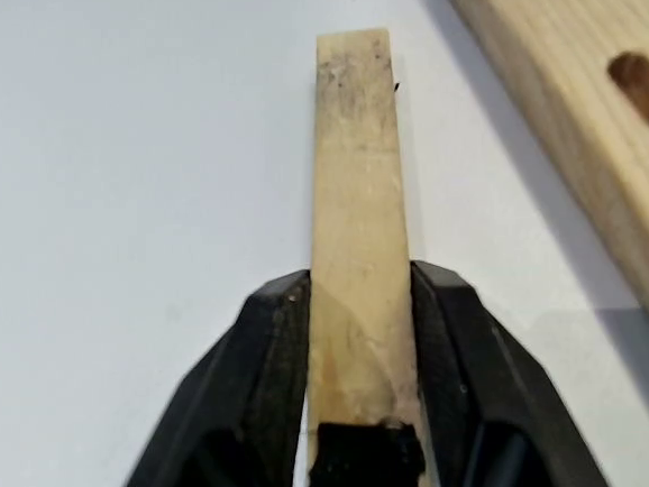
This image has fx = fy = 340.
the spot at (x=608, y=356) distance from viewpoint ... 8.6 centimeters.
the spot at (x=604, y=396) → the spot at (x=605, y=140) length ... 6.8 centimeters.
distance to the spot at (x=605, y=140) minus distance to the spot at (x=446, y=333) ... 2.5 centimeters.
farther of the spot at (x=570, y=204) and the spot at (x=604, y=396) ... The spot at (x=570, y=204).
closer: the spot at (x=362, y=111) or the spot at (x=593, y=376) ... The spot at (x=593, y=376).
the spot at (x=446, y=333) / the spot at (x=570, y=204) distance ... 7.6 centimeters.
